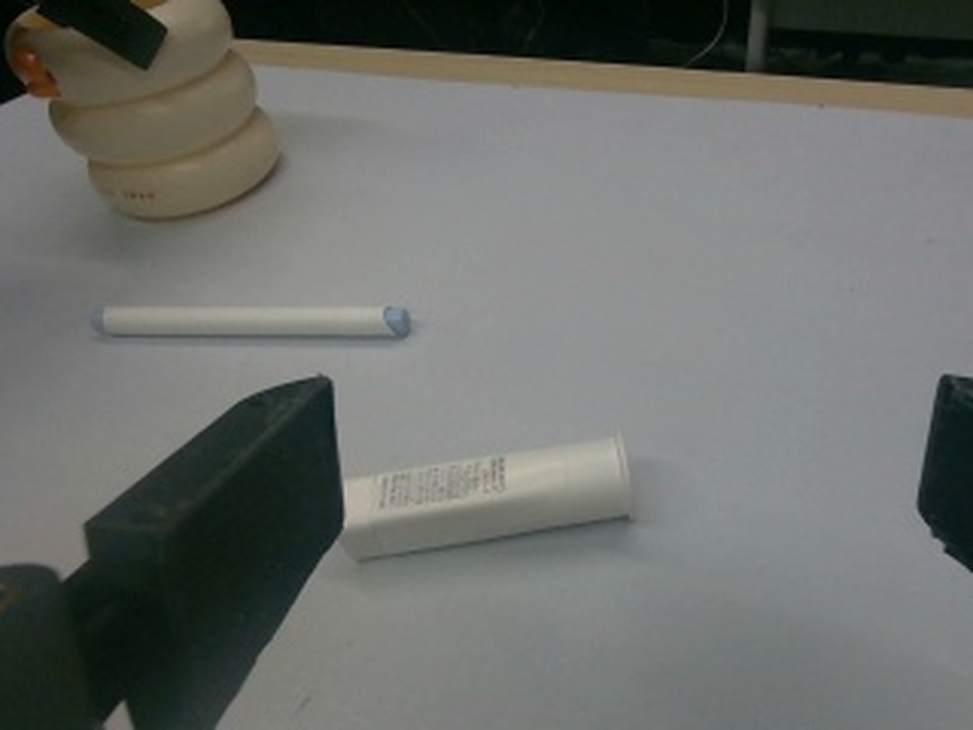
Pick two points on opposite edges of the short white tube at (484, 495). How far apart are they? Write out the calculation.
True size ≈ 2.4 cm
Edges: (478, 457), (491, 538)
Apparent size = √((491 - 478)² + (538 - 457)²) = 82 px
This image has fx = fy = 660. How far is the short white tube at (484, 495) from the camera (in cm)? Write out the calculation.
Distance = focal length × true size / apparent size = 660 × 2.4 / 82 = 19.3 cm
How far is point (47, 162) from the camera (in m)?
0.43
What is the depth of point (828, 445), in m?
0.22
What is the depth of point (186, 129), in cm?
33.5
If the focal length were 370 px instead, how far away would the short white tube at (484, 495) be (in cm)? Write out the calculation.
Distance = focal length × true size / apparent size = 370 × 2.4 / 82 = 10.8 cm
